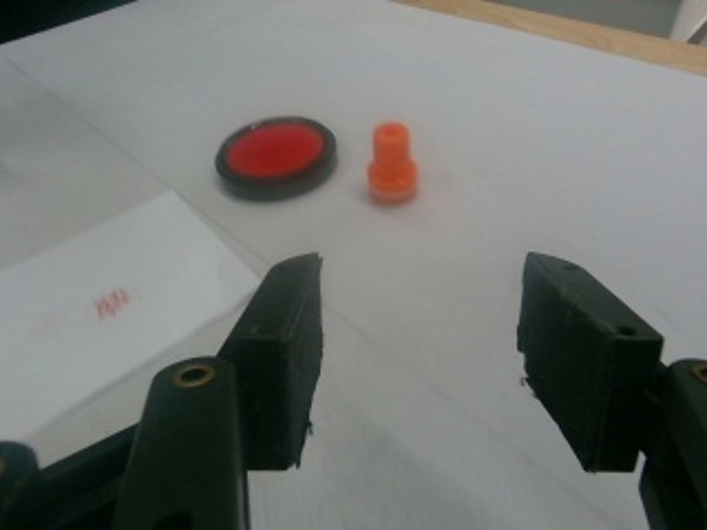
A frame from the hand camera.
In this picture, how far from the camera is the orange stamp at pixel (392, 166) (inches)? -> 9.7
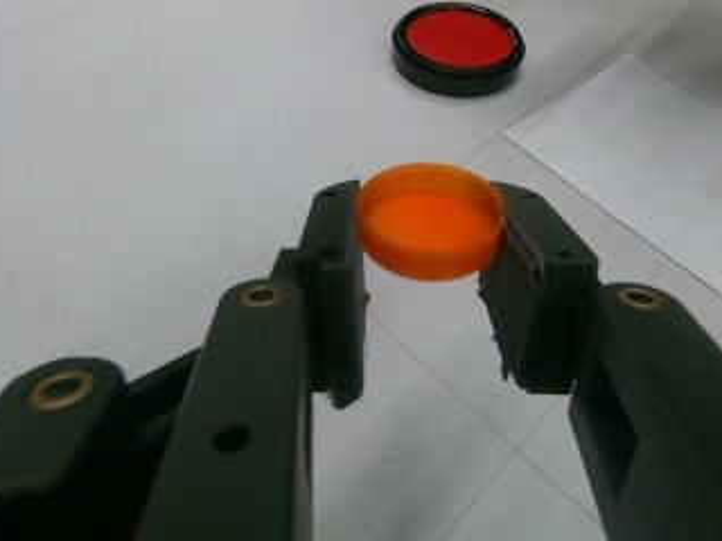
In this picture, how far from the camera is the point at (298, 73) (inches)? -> 9.9
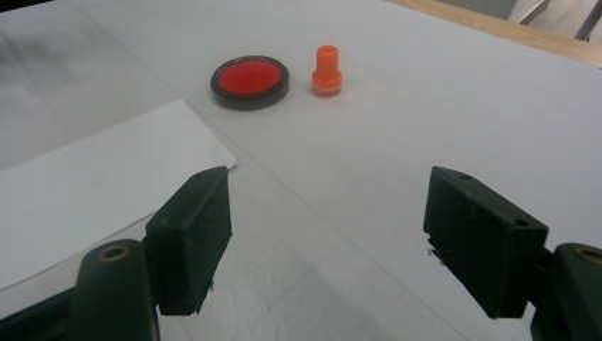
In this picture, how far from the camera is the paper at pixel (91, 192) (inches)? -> 8.1
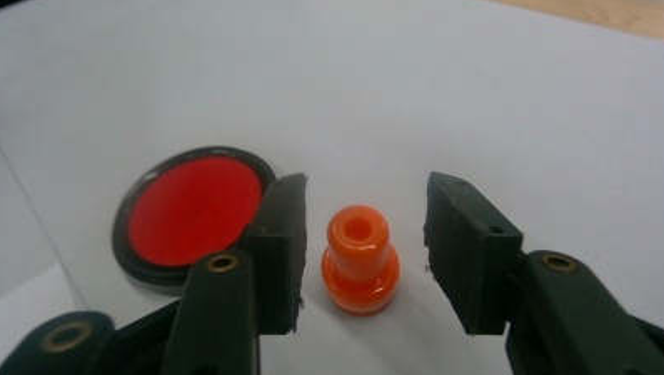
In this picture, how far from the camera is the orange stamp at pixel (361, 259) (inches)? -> 4.2
